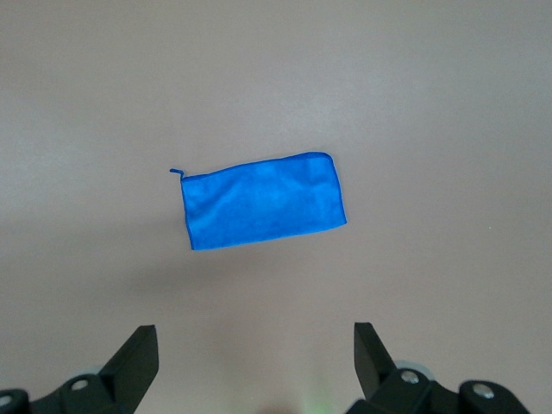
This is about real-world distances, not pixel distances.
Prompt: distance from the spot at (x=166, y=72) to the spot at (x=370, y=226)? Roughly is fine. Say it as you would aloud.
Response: Forty-seven centimetres

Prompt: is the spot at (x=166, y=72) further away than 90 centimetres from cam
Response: No

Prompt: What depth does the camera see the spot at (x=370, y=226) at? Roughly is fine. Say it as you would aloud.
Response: Sixty-four centimetres

